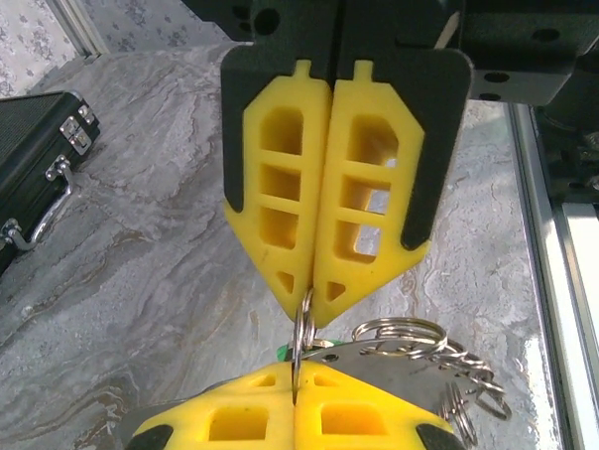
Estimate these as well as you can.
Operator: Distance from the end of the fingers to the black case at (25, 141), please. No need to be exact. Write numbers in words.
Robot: Forty-four centimetres
